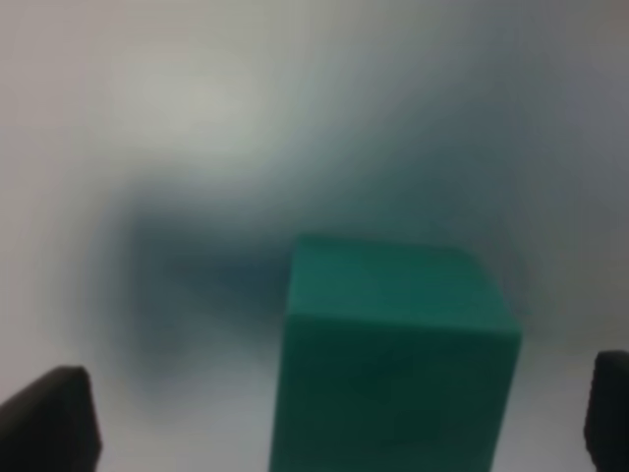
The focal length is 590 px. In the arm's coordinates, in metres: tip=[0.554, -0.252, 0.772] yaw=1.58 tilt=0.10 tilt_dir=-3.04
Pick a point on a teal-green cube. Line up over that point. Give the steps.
Teal-green cube: at (400, 349)
Going straight down, the gripper lands at: (335, 391)
Error right in the picture ~ 0.011 m
Error up in the picture ~ 0.014 m
Picture right, in the arm's axes = (cos(yaw), sin(yaw)) = (cos(1.58), sin(1.58)) = (-0.009, 1.000)
Picture up, in the arm's axes = (-sin(yaw), cos(yaw)) = (-1.000, -0.009)
Move = error right * picture right + error up * picture up = 0.011 * (-0.009, 1.000) + 0.014 * (-1.000, -0.009) = (-0.014, 0.011) m
Goal = tip + move = (0.554, -0.252) + (-0.014, 0.011) = (0.540, -0.241) m
Length of the move = sqrt((-0.014)**2 + 0.011**2) = 0.018 m
Lined up before the move (within 0.02 m)? 0.018 < 0.02, so yes
